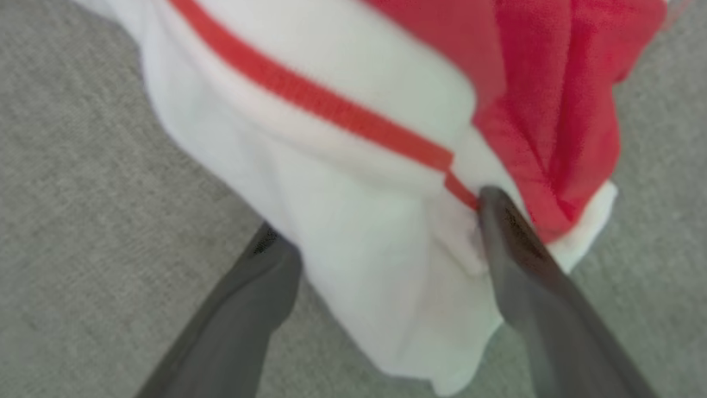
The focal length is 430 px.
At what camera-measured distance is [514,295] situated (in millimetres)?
79

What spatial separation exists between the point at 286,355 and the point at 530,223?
2.62 inches

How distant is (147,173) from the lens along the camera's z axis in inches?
3.73

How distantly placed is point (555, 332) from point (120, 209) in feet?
0.303

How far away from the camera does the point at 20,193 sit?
9.8cm

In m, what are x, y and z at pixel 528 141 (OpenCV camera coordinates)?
(0.036, -0.012, 0.083)

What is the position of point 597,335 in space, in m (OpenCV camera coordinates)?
(0.039, 0.022, 0.065)

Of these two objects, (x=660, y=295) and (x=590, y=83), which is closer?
(x=590, y=83)

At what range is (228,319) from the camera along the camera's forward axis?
0.247 ft

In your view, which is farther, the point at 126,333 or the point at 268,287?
the point at 126,333

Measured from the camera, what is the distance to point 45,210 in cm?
9.9

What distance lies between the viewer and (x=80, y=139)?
93 millimetres

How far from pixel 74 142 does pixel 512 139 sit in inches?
3.66

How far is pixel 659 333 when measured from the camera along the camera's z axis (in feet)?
0.342

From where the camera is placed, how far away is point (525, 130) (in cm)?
8.2

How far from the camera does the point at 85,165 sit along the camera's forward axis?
3.74 inches

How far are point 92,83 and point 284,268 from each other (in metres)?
0.055

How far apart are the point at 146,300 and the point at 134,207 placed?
0.023 meters

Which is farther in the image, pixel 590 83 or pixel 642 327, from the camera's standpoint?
pixel 642 327

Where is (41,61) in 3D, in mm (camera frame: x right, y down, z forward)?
(-64, -28, 89)

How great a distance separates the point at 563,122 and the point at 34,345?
13.6cm
